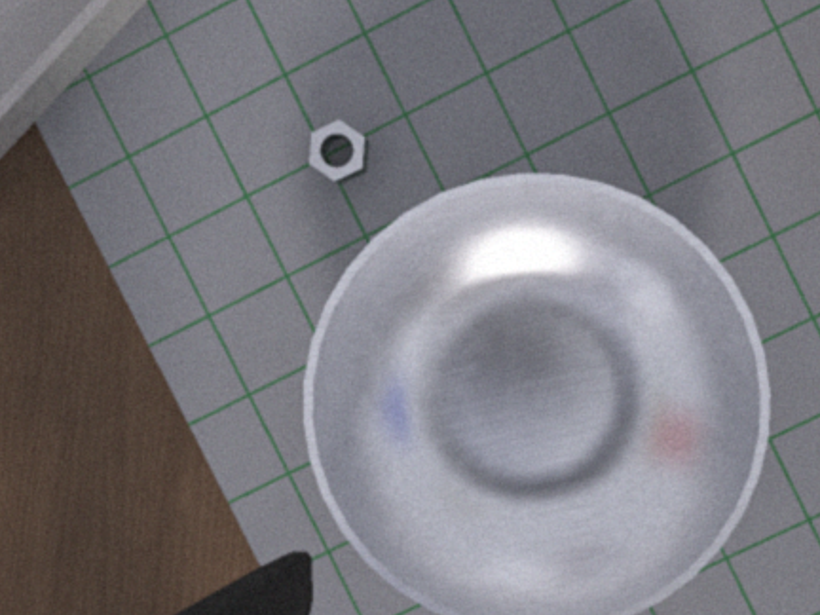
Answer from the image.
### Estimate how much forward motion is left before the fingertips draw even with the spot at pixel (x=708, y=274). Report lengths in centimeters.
Something like 11.9 centimeters.

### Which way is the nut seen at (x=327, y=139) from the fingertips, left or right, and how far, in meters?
0.076 meters to the left, roughly.

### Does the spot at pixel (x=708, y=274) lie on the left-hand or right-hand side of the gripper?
Right for the spot at pixel (x=708, y=274).

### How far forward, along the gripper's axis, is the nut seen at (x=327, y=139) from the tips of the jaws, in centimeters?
14.7 centimeters along the approach axis.

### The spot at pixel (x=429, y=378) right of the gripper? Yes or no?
No

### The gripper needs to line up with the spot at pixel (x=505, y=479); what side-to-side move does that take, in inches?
Looks like 0.4 inches to the left.

